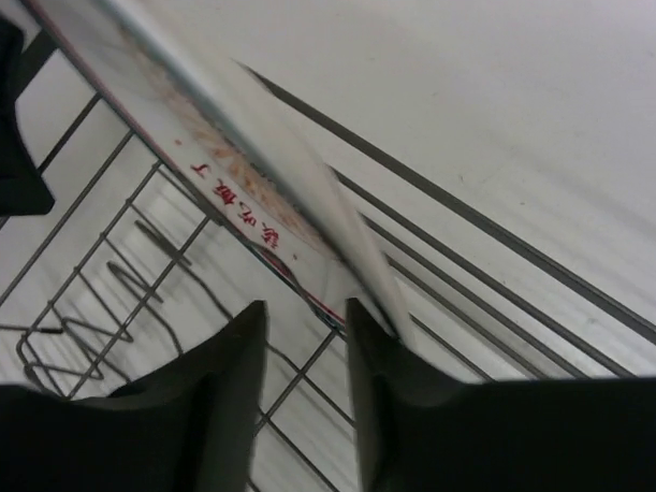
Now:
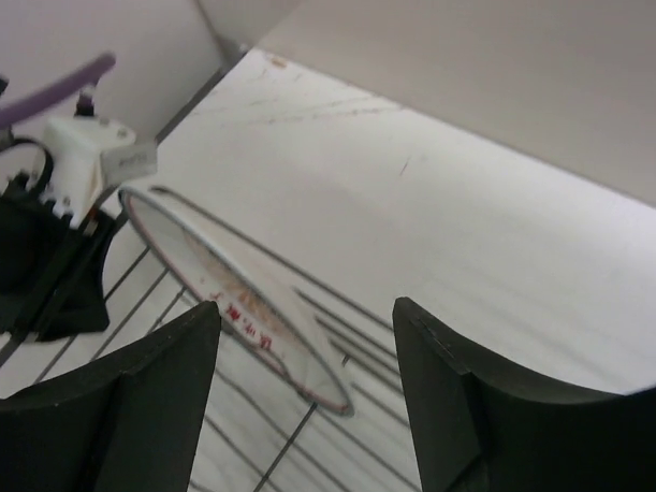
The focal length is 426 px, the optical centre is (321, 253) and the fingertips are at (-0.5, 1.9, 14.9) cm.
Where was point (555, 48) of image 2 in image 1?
out of view
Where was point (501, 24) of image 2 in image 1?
out of view
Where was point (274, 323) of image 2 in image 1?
[282, 210]
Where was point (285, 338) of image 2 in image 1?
[298, 233]
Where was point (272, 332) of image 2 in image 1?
[279, 223]
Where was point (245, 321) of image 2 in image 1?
[242, 206]
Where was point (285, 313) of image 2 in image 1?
[299, 192]
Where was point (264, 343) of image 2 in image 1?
[269, 237]
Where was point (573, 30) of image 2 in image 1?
out of view
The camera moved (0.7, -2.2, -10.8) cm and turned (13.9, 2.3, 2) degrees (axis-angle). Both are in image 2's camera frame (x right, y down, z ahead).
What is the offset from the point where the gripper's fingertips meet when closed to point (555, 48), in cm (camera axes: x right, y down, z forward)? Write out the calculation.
Match in image 1: out of view, so can't triangulate
Depth: about 28.2 cm
Right of the camera: about 15.8 cm
Down from the camera: about -13.7 cm
Offset = (right, down, depth) - fingertips = (15.8, -13.7, 28.2) - (-0.5, 1.9, 14.9) = (16.3, -15.6, 13.3) cm
Would closing now pinch that exact spot? no
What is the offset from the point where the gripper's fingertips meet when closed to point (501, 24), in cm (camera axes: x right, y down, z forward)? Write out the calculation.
Match in image 1: out of view, so can't triangulate
Depth: about 29.5 cm
Right of the camera: about 12.7 cm
Down from the camera: about -16.1 cm
Offset = (right, down, depth) - fingertips = (12.7, -16.1, 29.5) - (-0.5, 1.9, 14.9) = (13.2, -18.0, 14.6) cm
Would closing now pinch that exact spot? no
